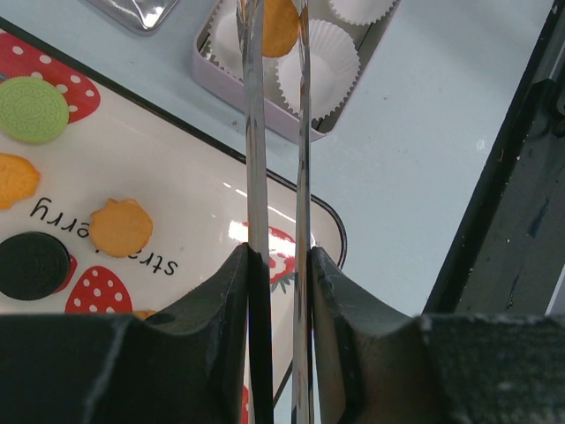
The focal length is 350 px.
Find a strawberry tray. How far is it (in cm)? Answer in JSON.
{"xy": [176, 176], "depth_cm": 26.7}
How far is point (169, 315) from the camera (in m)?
0.078
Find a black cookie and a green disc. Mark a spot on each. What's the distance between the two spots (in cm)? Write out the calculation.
Black cookie: at (31, 266), depth: about 23.3 cm
Green disc: at (33, 109), depth: about 23.2 cm
Gap in the image plane: about 10.7 cm
Depth gap = 23.3 - 23.2 = 0.1 cm
Total distance = sqrt(gap in the image plane^2 + depth gap^2) = sqrt(10.7^2 + 0.1^2) = 10.7 cm
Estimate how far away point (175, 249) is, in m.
0.269
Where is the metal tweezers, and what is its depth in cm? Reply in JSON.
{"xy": [252, 159], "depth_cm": 14.8}
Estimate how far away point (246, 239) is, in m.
0.285
